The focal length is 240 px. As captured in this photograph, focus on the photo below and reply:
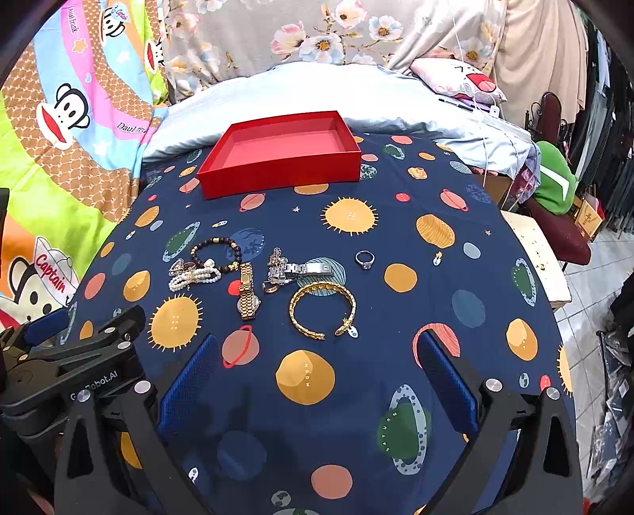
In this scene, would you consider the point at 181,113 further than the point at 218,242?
Yes

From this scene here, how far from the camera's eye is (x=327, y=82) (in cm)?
79.3

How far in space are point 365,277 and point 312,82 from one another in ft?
3.125

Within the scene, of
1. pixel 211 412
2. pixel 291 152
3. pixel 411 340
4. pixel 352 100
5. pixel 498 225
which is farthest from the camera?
pixel 352 100

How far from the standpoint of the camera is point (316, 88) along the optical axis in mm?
708

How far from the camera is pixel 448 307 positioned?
213 millimetres

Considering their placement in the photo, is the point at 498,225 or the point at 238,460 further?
the point at 498,225

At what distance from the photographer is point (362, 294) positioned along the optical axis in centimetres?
23.1

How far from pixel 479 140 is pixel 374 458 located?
0.706 metres

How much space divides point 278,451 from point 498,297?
10.17 inches

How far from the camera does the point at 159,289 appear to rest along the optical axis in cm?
24.7

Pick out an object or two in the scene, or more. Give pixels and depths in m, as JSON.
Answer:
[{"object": "red box", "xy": [281, 179], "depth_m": 0.334}]

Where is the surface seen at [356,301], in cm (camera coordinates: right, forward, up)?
(3.5, 22.6, -3.2)

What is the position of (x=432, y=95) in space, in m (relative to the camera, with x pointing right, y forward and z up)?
(0.452, 0.724, 0.683)

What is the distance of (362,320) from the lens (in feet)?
0.700

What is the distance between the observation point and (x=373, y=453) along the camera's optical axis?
0.460 ft

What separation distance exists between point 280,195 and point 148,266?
0.689 ft

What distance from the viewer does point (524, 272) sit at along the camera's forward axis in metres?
0.229
